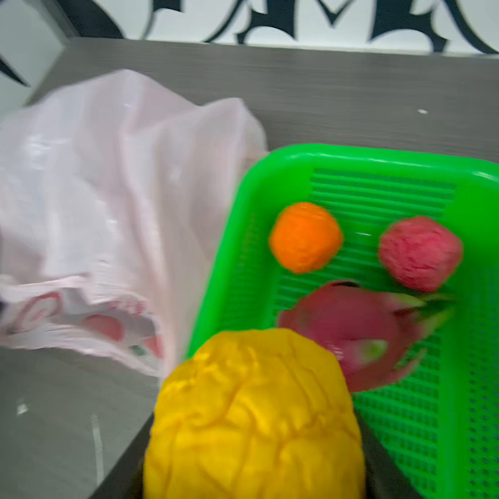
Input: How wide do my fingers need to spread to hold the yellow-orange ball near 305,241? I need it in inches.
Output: 2.7
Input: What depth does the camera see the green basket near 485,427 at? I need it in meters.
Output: 0.227
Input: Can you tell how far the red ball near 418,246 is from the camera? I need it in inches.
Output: 10.3
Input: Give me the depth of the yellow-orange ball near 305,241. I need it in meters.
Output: 0.278
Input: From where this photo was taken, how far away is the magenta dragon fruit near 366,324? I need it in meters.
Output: 0.220
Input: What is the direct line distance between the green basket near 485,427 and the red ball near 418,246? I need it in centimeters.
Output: 14.6
